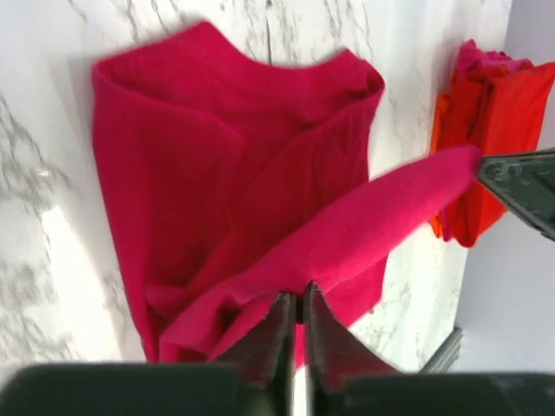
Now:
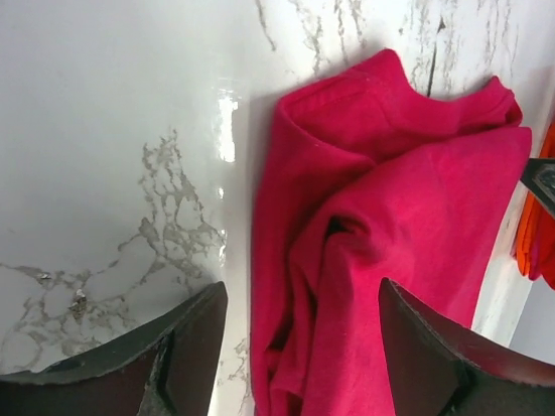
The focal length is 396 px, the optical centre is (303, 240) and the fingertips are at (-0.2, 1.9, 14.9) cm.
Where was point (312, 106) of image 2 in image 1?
[132, 69]
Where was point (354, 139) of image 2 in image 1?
[184, 95]
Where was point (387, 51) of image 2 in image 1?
[203, 24]
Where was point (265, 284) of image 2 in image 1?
[129, 227]
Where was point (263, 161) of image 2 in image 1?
[93, 112]
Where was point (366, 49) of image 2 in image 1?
[186, 22]
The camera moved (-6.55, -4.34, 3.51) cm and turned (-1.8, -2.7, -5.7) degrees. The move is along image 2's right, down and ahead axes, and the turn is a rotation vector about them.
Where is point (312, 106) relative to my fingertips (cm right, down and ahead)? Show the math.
Match in image 1: (132, 69)
Lens distortion: small
Corrected for the turn = (132, 69) rotated by (1.8, 2.7, 5.7) degrees = (170, 42)
Parallax in x = 170 − 312 = -142 px
Pixels from centre = 170 − 303 = -133 px
Depth = (focal length × move right − pixels from centre × move ahead) / parallax = (396 × (-6.55) − (-133) × 3.51) / (-142) = (-2593.8 − (-466.83)) / (-142) = -2126.97 / (-142) = 15.0 cm
Right of the camera = (x − centre x) × depth / focal length = (312 − 303) × 15.0 / 396 = 0.3 cm
Down from the camera = (y − centre y) × depth / focal length = (106 − 240) × 15.0 / 396 = -5.1 cm
Offset = (right, down, depth) − fingertips = (0.3, -5.1, 15.0) − (-0.2, 1.9, 14.9) = (0.5, -7.0, 0.1) cm
Would the fingertips close on that exact spot? no
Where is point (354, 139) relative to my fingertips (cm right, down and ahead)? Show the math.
Match in image 1: (184, 95)
Lens distortion: small
Corrected for the turn = (184, 95) rotated by (1.8, 2.7, 5.7) degrees = (218, 72)
Parallax in x = 218 − 354 = -136 px
Pixels from centre = 218 − 303 = -85 px
Depth = (focal length × move right − pixels from centre × move ahead) / parallax = (396 × (-6.55) − (-85) × 3.51) / (-136) = (-2593.8 − (-298.35)) / (-136) = -2295.45 / (-136) = 16.9 cm
Right of the camera = (x − centre x) × depth / focal length = (354 − 303) × 16.9 / 396 = 2.2 cm
Down from the camera = (y − centre y) × depth / focal length = (139 − 240) × 16.9 / 396 = -4.3 cm
Offset = (right, down, depth) − fingertips = (2.2, -4.3, 16.9) − (-0.2, 1.9, 14.9) = (2.4, -6.2, 2.0) cm
Would the fingertips close on that exact spot? no
